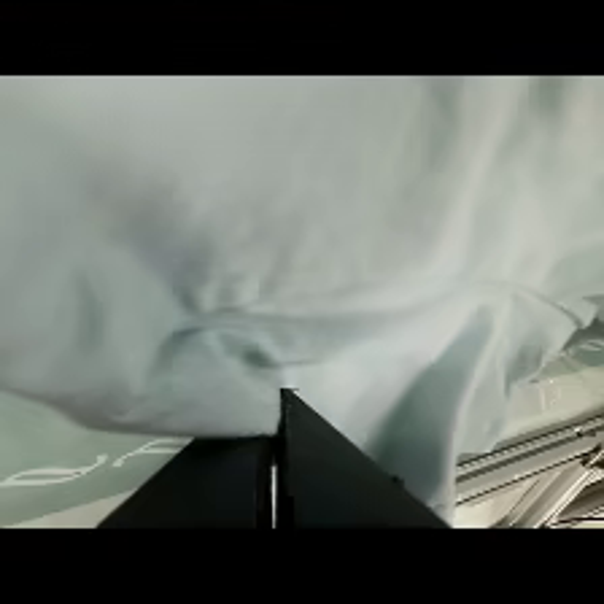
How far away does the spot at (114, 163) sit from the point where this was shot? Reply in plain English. The spot at (114, 163) has a depth from the camera of 122 mm.
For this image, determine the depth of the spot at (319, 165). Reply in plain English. Relative to the camera, the spot at (319, 165) sits at a depth of 146 mm.
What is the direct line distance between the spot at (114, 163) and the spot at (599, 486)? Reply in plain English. The real-world distance between the spot at (114, 163) and the spot at (599, 486) is approximately 510 mm.
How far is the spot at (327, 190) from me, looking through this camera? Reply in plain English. Along the camera's viewing axis, the spot at (327, 190) is 153 mm out.
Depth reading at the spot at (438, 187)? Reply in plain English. The spot at (438, 187) is at a depth of 168 mm.
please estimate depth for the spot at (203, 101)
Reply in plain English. The image puts the spot at (203, 101) at a depth of 122 mm.
